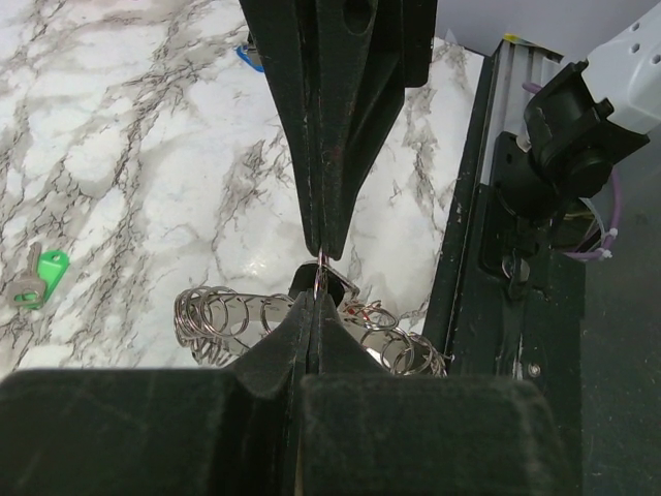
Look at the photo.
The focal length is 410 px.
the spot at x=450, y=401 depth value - 0.032 metres
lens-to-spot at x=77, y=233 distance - 0.331 metres
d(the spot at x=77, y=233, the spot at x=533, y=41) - 0.640 metres
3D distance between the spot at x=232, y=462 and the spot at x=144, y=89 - 0.458 metres
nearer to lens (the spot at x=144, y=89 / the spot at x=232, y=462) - the spot at x=232, y=462
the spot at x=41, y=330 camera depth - 0.292 metres
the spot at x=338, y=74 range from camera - 0.120 metres
